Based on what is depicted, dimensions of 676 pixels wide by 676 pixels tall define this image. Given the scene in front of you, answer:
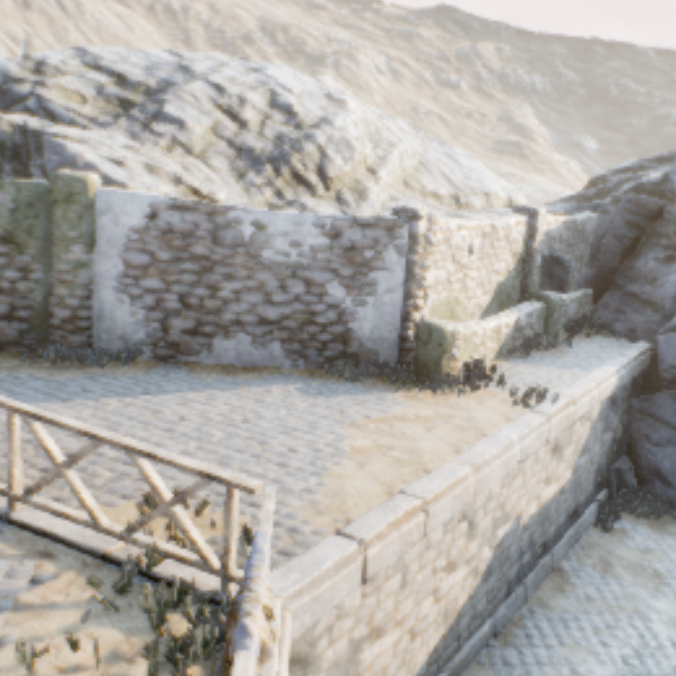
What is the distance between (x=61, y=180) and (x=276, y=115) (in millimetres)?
10742

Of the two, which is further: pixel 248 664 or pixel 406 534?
pixel 406 534

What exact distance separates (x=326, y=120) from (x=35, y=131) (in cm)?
917

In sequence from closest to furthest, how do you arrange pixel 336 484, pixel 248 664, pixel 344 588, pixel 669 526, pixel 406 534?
pixel 248 664, pixel 344 588, pixel 406 534, pixel 336 484, pixel 669 526

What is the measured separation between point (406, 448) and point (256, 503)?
9.54 feet

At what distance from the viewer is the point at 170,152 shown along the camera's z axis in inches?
861

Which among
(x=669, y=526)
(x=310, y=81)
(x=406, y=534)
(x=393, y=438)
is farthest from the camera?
(x=310, y=81)

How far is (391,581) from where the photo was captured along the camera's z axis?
32.3 ft

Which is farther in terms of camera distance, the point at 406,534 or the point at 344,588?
the point at 406,534

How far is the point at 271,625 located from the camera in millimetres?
5773

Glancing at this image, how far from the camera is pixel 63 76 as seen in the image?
79.7ft

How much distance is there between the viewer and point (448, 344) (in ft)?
50.9

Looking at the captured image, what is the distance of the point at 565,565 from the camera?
622 inches

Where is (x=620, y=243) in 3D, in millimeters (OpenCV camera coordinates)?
(8251, -2747, 23209)

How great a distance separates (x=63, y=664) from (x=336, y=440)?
592 centimetres

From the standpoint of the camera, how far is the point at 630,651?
42.6ft

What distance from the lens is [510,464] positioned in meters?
12.5

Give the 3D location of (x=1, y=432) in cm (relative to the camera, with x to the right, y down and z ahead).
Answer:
(-436, 130, 1206)

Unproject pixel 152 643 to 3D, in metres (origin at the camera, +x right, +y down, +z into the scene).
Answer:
(-1.45, 2.50, 7.08)

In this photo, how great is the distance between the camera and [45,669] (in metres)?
7.01

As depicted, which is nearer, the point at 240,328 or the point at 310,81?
the point at 240,328

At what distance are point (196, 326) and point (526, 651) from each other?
823 centimetres

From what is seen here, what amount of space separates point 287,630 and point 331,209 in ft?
50.6
